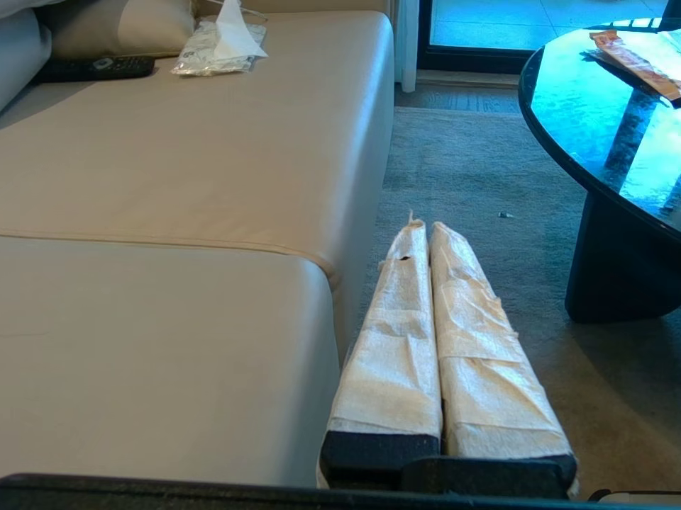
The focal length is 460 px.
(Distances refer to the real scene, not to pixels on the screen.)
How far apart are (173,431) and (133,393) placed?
0.168 ft

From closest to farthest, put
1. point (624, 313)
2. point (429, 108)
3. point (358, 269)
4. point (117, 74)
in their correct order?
point (358, 269) < point (117, 74) < point (624, 313) < point (429, 108)

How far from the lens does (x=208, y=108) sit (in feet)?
2.356

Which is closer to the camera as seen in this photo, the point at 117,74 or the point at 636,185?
the point at 636,185

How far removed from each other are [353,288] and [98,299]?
294 millimetres

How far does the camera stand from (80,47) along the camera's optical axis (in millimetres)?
837

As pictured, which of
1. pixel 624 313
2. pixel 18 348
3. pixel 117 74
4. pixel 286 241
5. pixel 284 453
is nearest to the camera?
pixel 284 453

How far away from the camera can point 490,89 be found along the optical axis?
1733 mm

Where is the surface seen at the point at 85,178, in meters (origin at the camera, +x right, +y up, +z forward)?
(-0.324, 0.098, 0.615)

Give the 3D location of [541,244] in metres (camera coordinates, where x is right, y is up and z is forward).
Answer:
(0.495, 0.027, 1.090)

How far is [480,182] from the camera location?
1295 mm

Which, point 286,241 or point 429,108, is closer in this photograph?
point 286,241

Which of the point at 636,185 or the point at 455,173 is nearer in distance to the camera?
the point at 636,185

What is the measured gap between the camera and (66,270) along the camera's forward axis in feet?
1.606

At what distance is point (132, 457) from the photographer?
33.2cm

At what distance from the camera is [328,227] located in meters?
0.531

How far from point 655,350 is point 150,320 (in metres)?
0.908

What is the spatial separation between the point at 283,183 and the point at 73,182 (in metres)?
0.267

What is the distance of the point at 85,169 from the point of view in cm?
62.8

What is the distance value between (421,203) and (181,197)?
789 millimetres

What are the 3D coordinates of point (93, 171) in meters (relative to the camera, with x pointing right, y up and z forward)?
(-0.318, 0.108, 0.624)

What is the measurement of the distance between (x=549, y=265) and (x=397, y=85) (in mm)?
1058

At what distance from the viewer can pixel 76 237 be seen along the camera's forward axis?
53.7 centimetres
